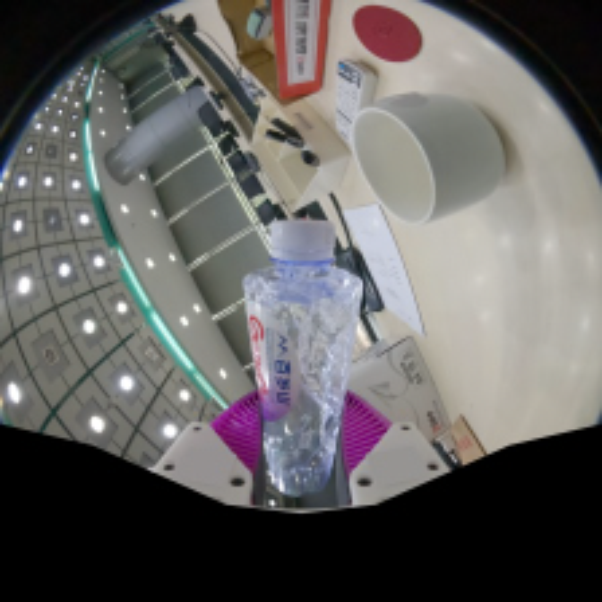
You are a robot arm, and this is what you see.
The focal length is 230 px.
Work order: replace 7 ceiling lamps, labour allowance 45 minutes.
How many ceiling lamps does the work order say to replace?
7 lamps
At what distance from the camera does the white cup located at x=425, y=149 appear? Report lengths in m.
roughly 0.08 m
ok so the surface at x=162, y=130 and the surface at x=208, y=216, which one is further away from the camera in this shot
the surface at x=208, y=216
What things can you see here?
I can see a clear plastic bottle, a white cup, a round red mat, a remote control, boxes, a sheet of paper, a pale table and ceiling lights.
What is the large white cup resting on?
The cup is resting on a pale tabletop.
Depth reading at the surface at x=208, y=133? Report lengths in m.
roughly 4.82 m
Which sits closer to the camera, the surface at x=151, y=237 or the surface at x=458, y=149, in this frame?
the surface at x=458, y=149
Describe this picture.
A wide-angle view from a gripper shows a clear plastic bottle held upright in front of a pale table with assorted objects on it, with a ceiling dotted with lights to the left.
